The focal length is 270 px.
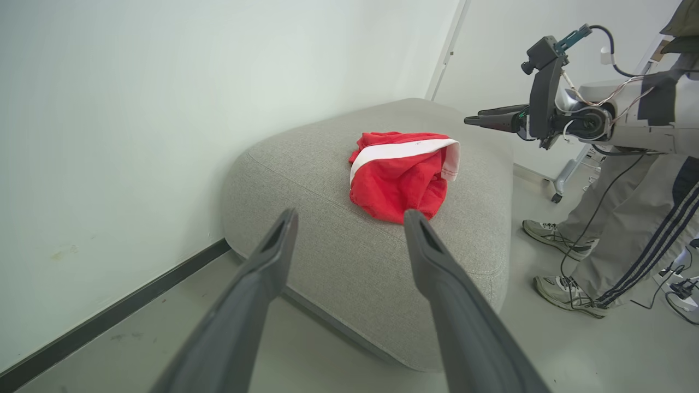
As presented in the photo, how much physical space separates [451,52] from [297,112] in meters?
1.23

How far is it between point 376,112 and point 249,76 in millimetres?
434

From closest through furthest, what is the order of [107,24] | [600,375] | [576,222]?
[107,24] → [600,375] → [576,222]

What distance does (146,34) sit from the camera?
33.2 cm

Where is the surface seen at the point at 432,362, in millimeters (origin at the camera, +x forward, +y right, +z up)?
(439, 141, -262)

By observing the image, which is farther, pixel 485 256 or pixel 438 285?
pixel 485 256

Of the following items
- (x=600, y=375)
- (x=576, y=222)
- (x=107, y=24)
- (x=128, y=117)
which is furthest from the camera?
(x=576, y=222)

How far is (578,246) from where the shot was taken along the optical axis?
3.439 ft

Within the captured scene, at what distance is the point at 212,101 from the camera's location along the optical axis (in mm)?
462

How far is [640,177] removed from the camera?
2.582ft

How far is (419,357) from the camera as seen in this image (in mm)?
444

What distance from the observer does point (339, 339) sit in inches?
22.92

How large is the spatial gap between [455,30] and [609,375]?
5.309 feet

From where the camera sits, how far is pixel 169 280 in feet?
1.82

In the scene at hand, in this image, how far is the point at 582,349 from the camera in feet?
2.36

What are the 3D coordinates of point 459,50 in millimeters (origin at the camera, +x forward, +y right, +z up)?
(1433, 614, 879)

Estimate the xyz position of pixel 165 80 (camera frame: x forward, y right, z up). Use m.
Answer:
(0.380, -0.272, 0.190)

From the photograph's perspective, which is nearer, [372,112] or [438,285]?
[438,285]

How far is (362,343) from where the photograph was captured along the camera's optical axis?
0.52m

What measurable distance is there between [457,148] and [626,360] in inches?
35.25

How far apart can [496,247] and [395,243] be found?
0.17 meters

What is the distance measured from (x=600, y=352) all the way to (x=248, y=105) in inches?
45.31
